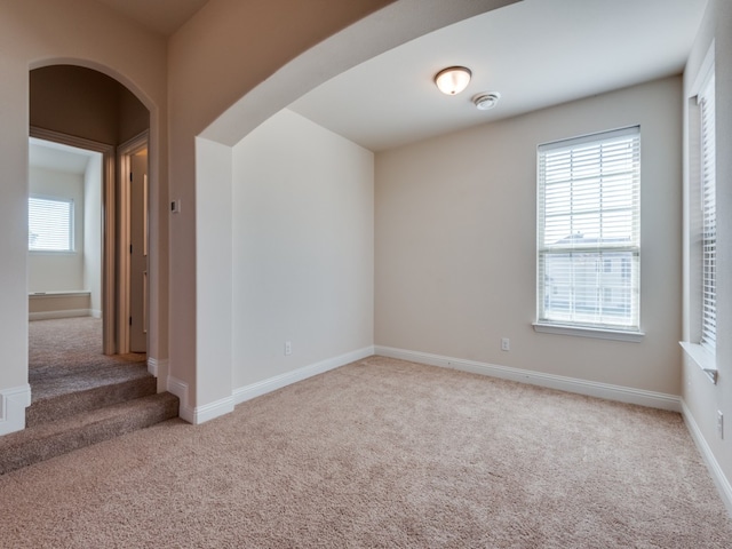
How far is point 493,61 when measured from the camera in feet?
8.63

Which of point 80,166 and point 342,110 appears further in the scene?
point 80,166

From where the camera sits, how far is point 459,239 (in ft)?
13.2

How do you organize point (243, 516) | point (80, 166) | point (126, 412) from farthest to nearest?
point (80, 166), point (126, 412), point (243, 516)

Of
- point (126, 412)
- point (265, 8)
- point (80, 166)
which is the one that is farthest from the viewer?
point (80, 166)

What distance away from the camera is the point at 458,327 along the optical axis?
4.05 m

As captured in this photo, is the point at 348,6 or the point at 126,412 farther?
the point at 126,412

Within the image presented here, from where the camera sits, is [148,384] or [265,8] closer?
[265,8]

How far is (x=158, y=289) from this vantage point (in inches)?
111

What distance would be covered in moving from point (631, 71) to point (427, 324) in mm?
2999

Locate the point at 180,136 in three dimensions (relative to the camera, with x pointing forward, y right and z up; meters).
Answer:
(2.71, -1.43, 1.06)

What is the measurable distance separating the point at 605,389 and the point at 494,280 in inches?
54.4

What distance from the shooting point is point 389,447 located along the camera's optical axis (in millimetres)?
2283

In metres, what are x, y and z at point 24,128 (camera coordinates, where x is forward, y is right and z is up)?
(2.15, -2.08, 0.89)

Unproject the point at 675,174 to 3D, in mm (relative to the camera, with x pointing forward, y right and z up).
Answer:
(2855, 2505, 810)

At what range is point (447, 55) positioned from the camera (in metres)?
2.58

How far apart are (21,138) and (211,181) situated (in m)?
1.06

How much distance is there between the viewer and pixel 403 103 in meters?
3.32

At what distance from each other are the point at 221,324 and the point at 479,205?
2.86m

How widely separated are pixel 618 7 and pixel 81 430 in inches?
165

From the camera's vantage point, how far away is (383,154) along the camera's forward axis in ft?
15.2

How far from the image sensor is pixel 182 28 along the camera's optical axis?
2705 millimetres

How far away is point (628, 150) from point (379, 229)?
8.92 ft
